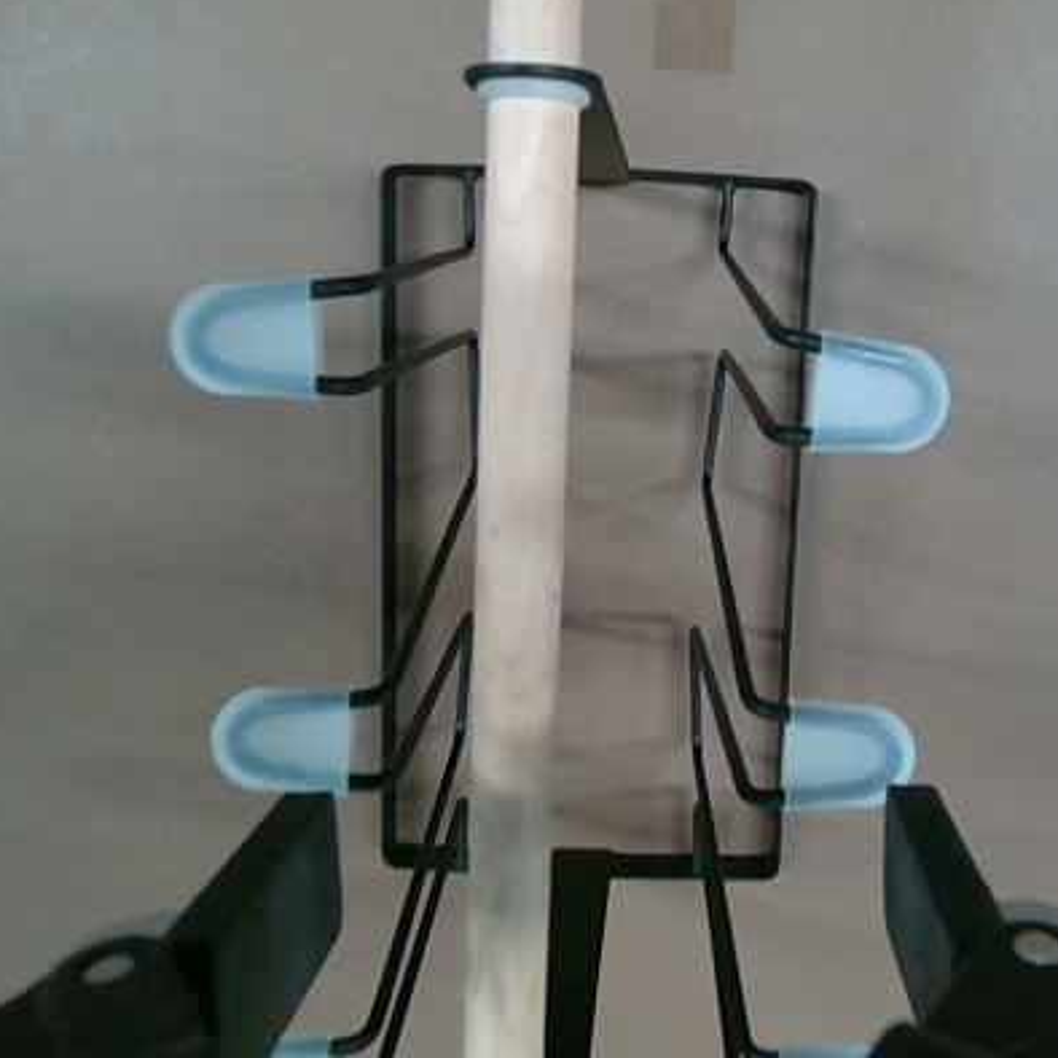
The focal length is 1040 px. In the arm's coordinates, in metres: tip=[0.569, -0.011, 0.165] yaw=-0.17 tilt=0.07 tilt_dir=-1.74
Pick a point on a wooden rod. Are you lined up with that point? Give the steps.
Wooden rod: pixel (538, 4)
Where the gripper would land: (647, 531)
Offset right in the picture ≈ -0.007 m
Offset up in the picture ≈ 0.124 m
Picture right, in the arm's axes = (cos(yaw), sin(yaw)) = (cos(-0.17), sin(-0.17)) = (0.986, -0.169)
Picture up, in the arm's axes = (-sin(yaw), cos(yaw)) = (0.169, 0.986)
Move = offset right × picture right + offset up × picture up = -0.007 × (0.986, -0.169) + 0.124 × (0.169, 0.986) = (0.014, 0.123) m
New position = tip + move = (0.569, -0.011) + (0.014, 0.123) = (0.583, 0.112) m
Length of the move = √(0.014² + 0.123²) = 0.124 m
Lined up (within 0.02 m)? 0.124 ≥ 0.02, so no
